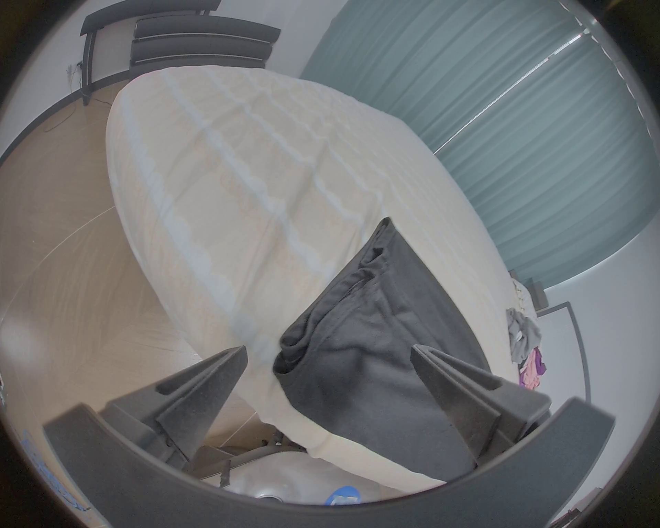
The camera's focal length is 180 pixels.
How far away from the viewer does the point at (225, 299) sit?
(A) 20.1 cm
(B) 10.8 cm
(B)
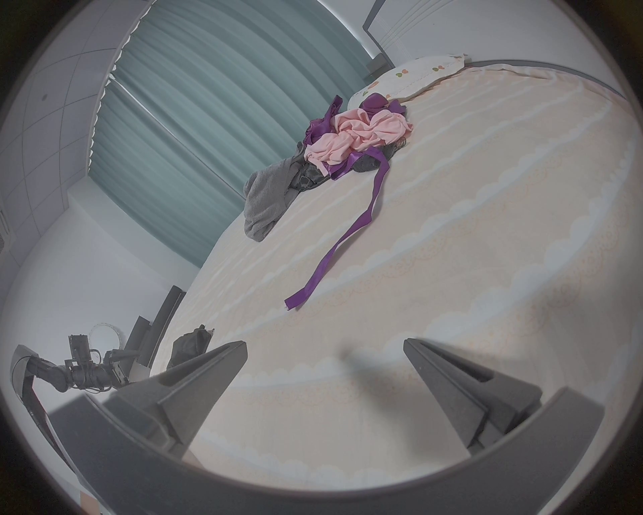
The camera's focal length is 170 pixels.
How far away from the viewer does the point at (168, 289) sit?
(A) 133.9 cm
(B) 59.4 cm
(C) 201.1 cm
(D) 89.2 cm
(C)
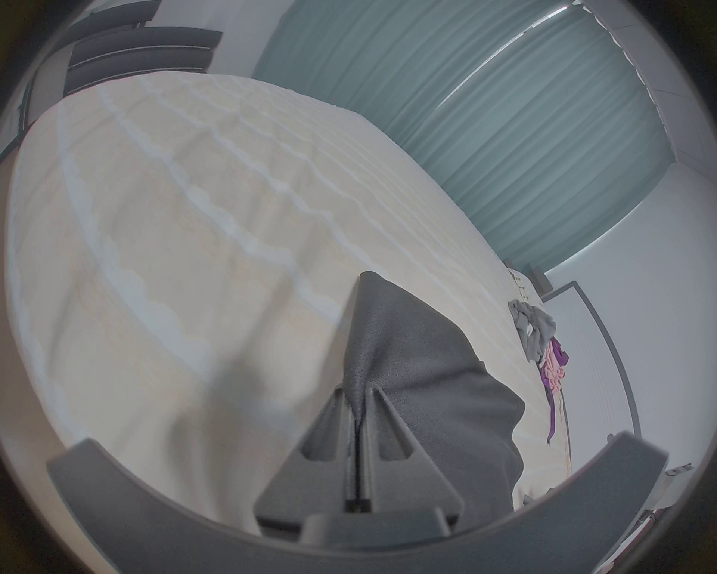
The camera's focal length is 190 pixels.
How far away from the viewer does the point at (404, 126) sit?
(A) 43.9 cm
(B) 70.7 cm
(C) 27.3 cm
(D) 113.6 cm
(D)
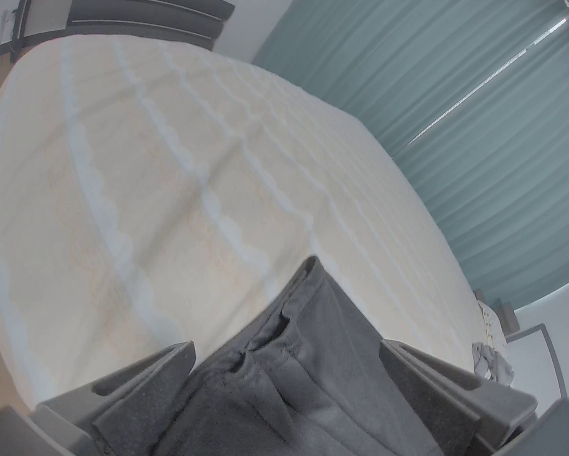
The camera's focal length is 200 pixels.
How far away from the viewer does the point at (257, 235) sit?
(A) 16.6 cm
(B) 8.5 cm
(A)
